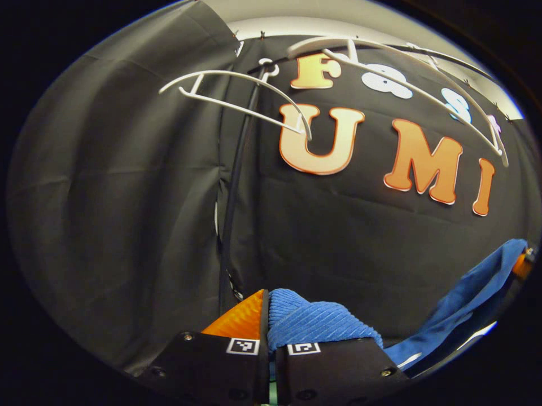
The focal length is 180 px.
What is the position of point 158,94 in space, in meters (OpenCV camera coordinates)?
(-0.331, -0.365, 0.360)

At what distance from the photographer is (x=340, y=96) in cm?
48.4

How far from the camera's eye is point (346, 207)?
557 mm

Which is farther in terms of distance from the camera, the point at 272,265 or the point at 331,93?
the point at 272,265

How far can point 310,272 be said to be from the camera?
0.656 meters

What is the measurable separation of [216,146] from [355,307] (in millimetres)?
949

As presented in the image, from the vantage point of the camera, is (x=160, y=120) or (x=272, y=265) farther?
(x=272, y=265)

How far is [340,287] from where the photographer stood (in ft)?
2.003

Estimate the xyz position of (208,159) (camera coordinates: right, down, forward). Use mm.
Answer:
(-228, -181, 610)

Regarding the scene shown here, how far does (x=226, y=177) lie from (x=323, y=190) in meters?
0.354

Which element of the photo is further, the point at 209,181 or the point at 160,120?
the point at 209,181

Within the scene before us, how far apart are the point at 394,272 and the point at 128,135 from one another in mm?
973

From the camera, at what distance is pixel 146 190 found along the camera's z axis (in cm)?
42.0

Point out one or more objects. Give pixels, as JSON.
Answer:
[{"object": "blue shirt", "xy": [317, 324]}, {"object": "bare hangers", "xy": [240, 101]}]

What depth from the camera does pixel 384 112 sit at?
1.452 ft

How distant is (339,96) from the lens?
0.486 m

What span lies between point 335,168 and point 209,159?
1.438ft

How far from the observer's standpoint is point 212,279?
714 millimetres
